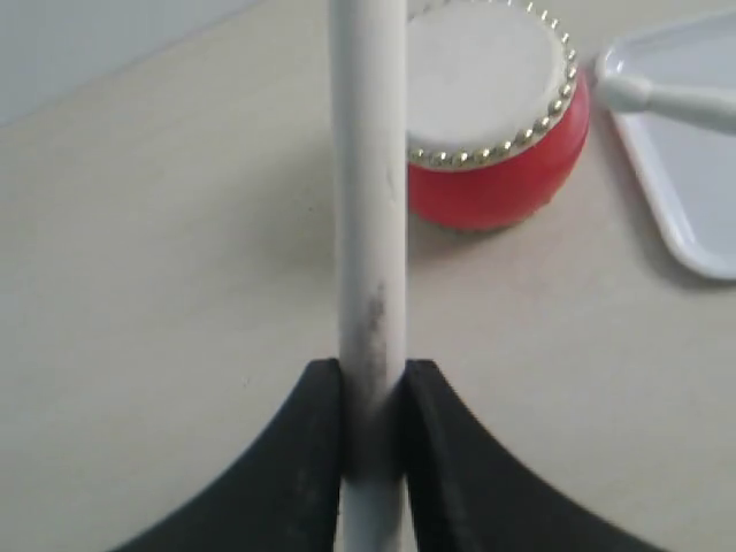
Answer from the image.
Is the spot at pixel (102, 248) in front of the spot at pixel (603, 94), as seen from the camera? No
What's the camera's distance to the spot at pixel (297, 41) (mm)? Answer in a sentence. Its depth is about 517 millimetres.
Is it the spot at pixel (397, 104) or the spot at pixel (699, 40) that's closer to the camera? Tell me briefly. The spot at pixel (397, 104), it seems.
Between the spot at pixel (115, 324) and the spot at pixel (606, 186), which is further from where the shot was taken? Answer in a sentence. The farther one is the spot at pixel (115, 324).
